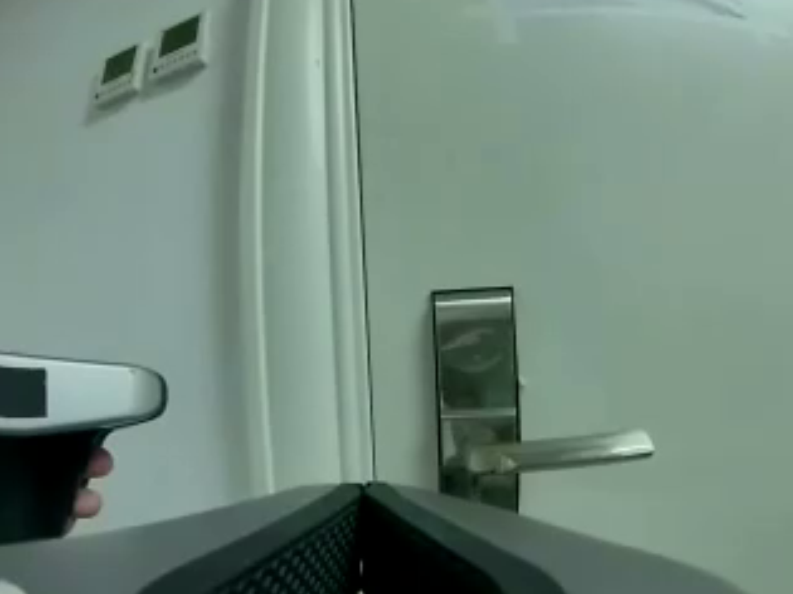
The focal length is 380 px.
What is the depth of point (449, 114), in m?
0.32
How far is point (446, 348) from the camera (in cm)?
31.2
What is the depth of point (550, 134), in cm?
29.9
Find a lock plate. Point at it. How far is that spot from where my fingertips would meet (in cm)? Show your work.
Where the fingertips would meet: at (341, 479), depth: about 10.7 cm
Lock plate: at (474, 356), depth: about 30.4 cm
Ahead = object depth - fingertip depth = 30.4 - 10.7 = 19.7 cm
Right of the fingertips: about 9.7 cm
Down from the fingertips: about -0.8 cm
Distance = sqrt(ahead^2 + right^2 + down^2) = sqrt(19.7^2 + 9.7^2 + (-0.8)^2) = 22.0 cm
